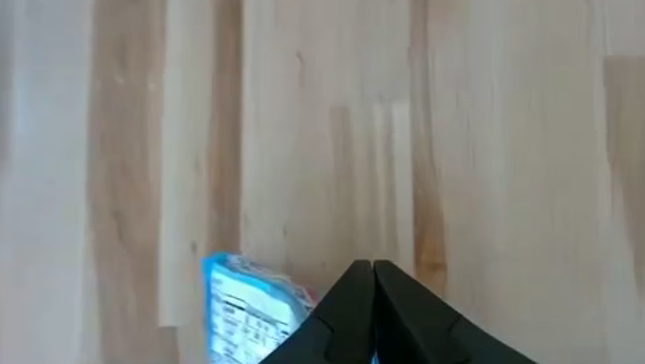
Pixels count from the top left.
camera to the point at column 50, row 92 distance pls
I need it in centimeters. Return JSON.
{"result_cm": 24.8}
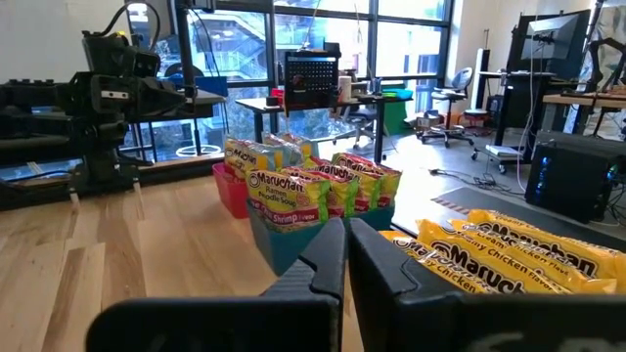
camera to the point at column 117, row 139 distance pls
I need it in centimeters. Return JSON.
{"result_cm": 62.4}
